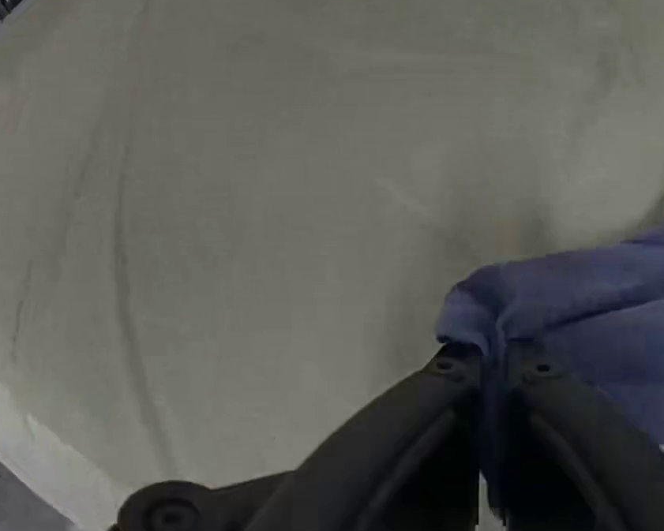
Operator: What's the distance to the point at (x=106, y=49) from the camera position (millimetres)?
Robot: 377 mm
Operator: Camera distance of the point at (x=258, y=0) (millimetres)?
Robot: 333 mm
Operator: Between the point at (x=215, y=248) and the point at (x=528, y=118), what's the distance (millimetres)?
Robot: 179 mm
Operator: How far away from the viewer does the point at (x=528, y=118) sit (millimetres)?
Robot: 208 mm
Operator: Pick the farther one: the point at (x=309, y=46) or the point at (x=215, y=248).
Robot: the point at (x=309, y=46)
Operator: I'm trying to tell which is farther from the camera, the point at (x=590, y=191) or the point at (x=132, y=171).
Robot: the point at (x=132, y=171)
